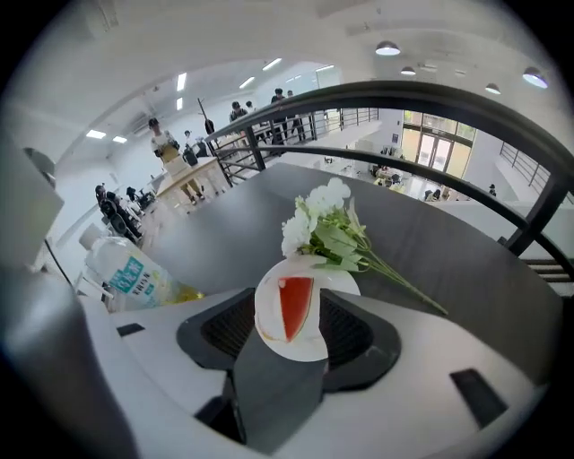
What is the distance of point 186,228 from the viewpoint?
0.458 m

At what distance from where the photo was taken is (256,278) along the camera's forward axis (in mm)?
259

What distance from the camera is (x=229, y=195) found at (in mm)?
537

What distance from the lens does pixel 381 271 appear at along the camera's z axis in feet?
0.657

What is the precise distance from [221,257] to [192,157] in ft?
6.844

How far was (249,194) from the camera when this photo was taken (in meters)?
0.504

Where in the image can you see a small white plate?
(270, 336)

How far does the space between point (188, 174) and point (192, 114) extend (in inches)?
219.75

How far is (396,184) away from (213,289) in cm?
603.0

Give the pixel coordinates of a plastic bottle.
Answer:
(135,273)

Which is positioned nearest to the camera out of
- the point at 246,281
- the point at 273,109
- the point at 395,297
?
the point at 395,297

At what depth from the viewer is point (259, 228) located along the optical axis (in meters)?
0.360

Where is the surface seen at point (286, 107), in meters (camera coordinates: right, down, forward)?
(0.001, -0.543, 0.500)

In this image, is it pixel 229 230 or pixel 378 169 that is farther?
pixel 378 169

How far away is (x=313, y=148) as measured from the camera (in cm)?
61.0

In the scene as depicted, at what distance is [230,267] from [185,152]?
2.130 metres

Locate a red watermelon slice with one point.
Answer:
(296, 307)

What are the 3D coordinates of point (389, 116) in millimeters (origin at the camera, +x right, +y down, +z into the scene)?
(4384, -4704, 3972)

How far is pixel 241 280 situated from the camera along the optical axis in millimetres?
263

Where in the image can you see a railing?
(430, 99)

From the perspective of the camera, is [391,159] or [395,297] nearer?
[395,297]
